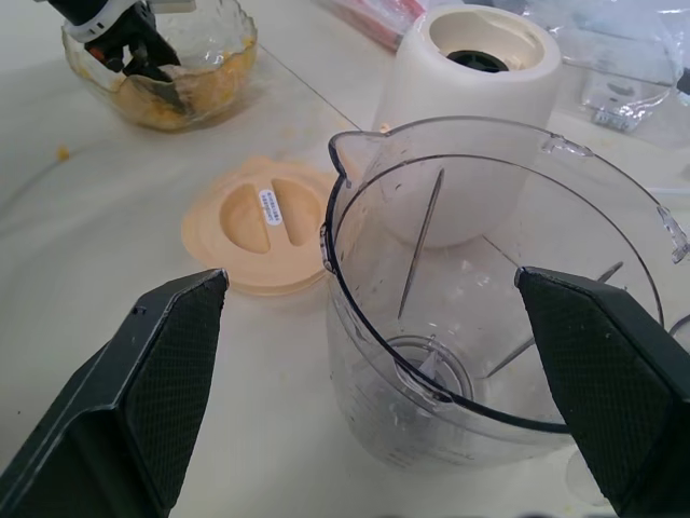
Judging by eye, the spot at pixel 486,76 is 25 centimetres from the camera.
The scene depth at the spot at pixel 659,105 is 46 centimetres.
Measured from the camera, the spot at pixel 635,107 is 46 centimetres away.
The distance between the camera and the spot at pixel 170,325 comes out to 7 centimetres.
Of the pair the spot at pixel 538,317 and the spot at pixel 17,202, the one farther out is the spot at pixel 17,202.
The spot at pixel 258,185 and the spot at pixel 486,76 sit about 18 centimetres from each other.
